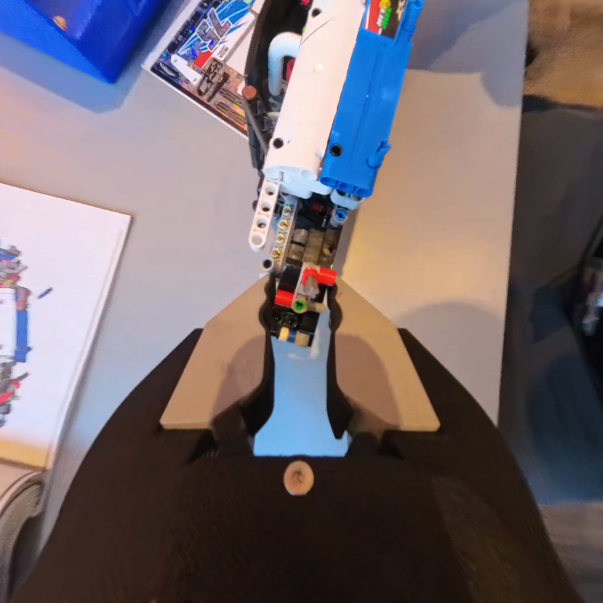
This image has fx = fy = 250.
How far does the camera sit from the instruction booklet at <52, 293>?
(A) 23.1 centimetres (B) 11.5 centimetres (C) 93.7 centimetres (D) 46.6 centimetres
(A)

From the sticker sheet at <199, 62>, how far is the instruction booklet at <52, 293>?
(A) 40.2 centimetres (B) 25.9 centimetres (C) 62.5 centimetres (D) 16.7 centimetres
(B)

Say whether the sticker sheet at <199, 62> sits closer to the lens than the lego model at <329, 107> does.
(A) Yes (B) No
(B)

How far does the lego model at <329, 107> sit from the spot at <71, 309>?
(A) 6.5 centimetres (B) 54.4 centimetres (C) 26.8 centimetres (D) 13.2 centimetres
(C)

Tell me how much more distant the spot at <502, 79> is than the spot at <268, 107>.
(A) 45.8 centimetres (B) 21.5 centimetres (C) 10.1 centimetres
(C)

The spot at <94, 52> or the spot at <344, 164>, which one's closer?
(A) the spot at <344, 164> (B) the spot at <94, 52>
(A)

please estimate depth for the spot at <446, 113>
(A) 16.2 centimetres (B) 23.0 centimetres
(B)

